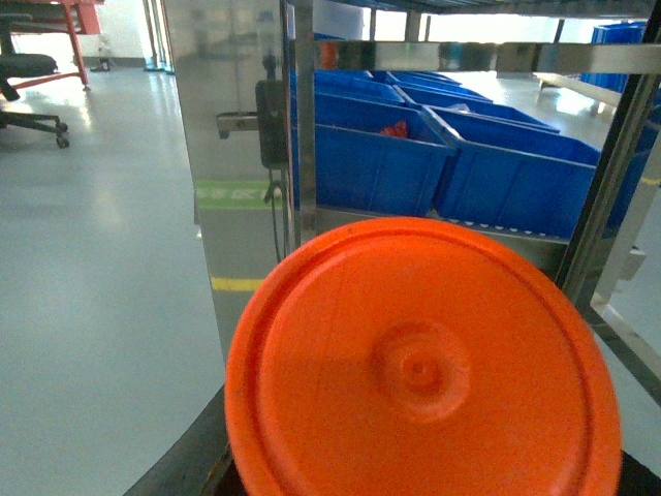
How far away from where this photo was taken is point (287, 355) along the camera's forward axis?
0.217 feet

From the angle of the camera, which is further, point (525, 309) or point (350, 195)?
point (350, 195)

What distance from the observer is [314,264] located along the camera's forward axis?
68 mm

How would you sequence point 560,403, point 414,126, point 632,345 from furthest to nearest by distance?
1. point 414,126
2. point 632,345
3. point 560,403

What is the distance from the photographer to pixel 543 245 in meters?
0.893

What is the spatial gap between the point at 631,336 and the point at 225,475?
0.885 meters

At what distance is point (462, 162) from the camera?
2.735ft

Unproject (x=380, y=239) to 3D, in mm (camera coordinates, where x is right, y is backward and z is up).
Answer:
(7, -68, 3)

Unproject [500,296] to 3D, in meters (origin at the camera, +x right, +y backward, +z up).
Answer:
(0.026, -0.067, -0.006)

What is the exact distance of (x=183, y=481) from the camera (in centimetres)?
6.4

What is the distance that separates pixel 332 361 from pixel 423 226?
0.026 metres

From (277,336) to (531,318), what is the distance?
0.041 m

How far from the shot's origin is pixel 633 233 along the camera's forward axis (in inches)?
29.65

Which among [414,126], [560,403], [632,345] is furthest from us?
[414,126]

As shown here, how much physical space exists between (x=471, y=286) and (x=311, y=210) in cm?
60.9

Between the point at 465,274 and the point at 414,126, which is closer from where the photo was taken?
the point at 465,274

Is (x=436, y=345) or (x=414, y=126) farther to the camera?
(x=414, y=126)

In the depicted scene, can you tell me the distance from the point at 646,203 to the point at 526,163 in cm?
22.0

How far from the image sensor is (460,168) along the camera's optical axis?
0.844 meters

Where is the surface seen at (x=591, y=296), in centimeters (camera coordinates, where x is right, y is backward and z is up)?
(50.3, -82.1, -7.7)

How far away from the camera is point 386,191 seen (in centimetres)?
86.2

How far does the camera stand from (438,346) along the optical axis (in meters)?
0.068

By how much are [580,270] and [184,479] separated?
3.045 feet
